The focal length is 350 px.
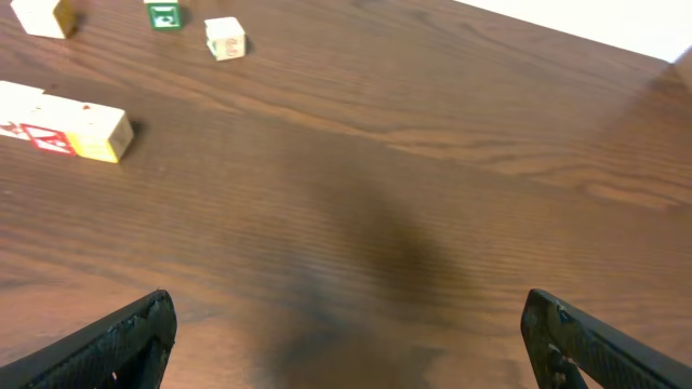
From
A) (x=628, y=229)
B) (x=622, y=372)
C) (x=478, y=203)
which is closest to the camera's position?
(x=622, y=372)

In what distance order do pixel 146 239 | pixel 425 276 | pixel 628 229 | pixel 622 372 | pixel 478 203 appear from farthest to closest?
pixel 628 229 → pixel 478 203 → pixel 425 276 → pixel 146 239 → pixel 622 372

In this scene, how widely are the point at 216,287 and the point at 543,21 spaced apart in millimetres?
629

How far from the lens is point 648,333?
0.959ft

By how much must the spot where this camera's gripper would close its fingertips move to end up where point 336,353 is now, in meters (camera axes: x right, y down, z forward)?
(-0.004, 0.072, 0.138)

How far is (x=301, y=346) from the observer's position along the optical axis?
9.06 inches

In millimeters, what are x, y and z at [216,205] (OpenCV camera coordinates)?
(-98, 10, 272)

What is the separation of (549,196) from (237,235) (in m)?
0.306

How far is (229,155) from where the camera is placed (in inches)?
11.82

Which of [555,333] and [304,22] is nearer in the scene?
[555,333]

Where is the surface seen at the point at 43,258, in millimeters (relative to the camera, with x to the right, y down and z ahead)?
(-194, 43, 225)

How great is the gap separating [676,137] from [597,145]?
15.1 centimetres

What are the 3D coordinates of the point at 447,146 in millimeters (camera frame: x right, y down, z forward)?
(108, -48, 364)

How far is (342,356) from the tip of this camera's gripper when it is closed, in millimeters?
156

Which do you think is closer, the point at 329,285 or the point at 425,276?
the point at 329,285

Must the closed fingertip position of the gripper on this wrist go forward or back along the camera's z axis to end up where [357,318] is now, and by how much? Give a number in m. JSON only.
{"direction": "forward", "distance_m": 0.153}

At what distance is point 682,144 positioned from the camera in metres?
0.466

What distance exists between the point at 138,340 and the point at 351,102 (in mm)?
322

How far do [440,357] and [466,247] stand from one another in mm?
95

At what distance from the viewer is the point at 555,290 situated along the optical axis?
29.5 cm

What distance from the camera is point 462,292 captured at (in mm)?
276

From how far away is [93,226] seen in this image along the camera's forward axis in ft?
0.798

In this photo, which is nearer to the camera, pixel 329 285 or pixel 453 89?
pixel 329 285

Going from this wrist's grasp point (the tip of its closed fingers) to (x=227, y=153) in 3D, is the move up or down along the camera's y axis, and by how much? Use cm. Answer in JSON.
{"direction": "up", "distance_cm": 6.8}

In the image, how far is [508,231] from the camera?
319 millimetres

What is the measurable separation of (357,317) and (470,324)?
0.088m

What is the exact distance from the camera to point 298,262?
262mm
